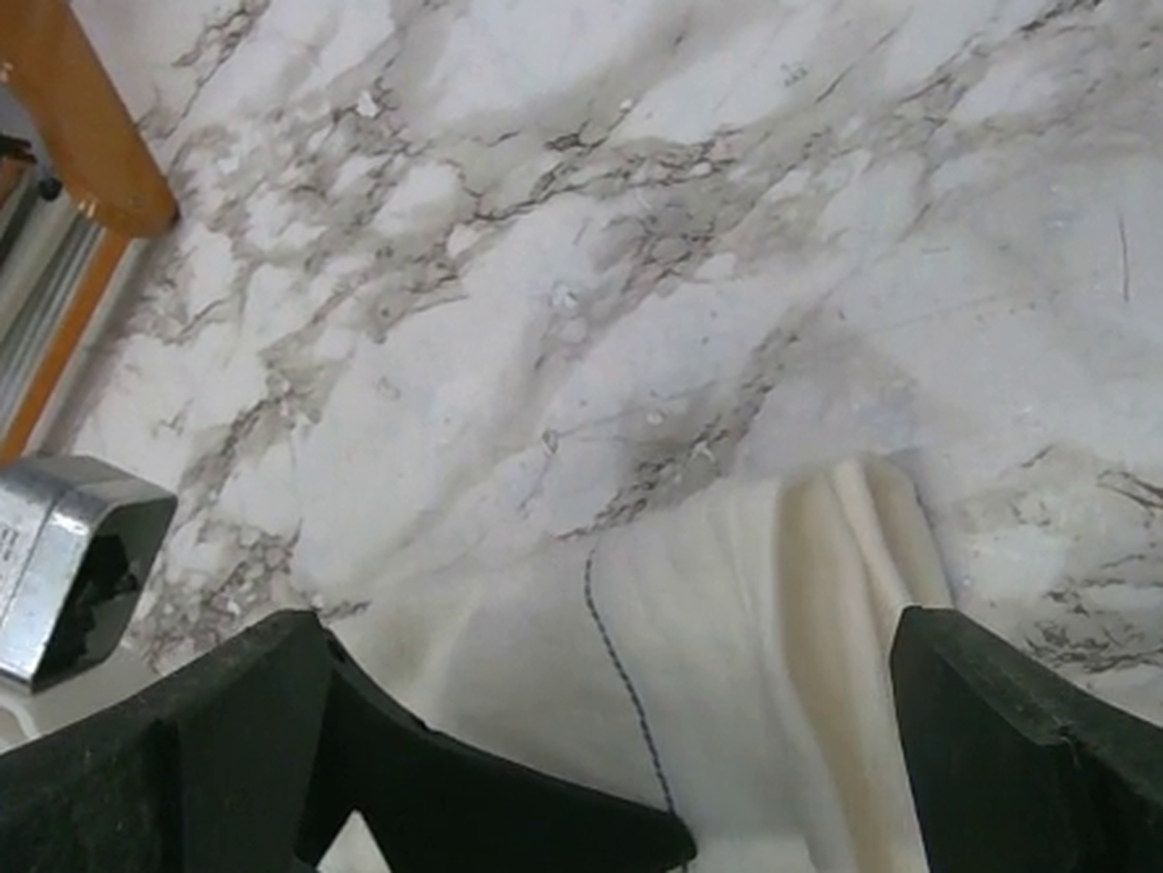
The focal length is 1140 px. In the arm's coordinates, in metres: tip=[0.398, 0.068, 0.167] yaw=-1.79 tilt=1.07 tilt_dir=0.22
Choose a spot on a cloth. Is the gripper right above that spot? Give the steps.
Cloth: pixel (658, 661)
Where the gripper would land: (1024, 589)
Gap right in the picture ~ -0.108 m
Gap up in the picture ~ -0.023 m
Picture right, in the arm's axes = (cos(yaw), sin(yaw)) = (cos(-1.79), sin(-1.79)) = (-0.217, -0.976)
Picture up, in the arm's axes = (-sin(yaw), cos(yaw)) = (0.976, -0.217)
Move = gap right * picture right + gap up * picture up = -0.108 * (-0.217, -0.976) + (-0.023) * (0.976, -0.217) = (0.001, 0.110) m
Goal = tip + move = (0.398, 0.068) + (0.001, 0.110) = (0.399, 0.178) m
Distance to move = sqrt(0.001**2 + 0.110**2) = 0.110 m
Lined up (within 0.02 m)? 0.110 >= 0.02, so no
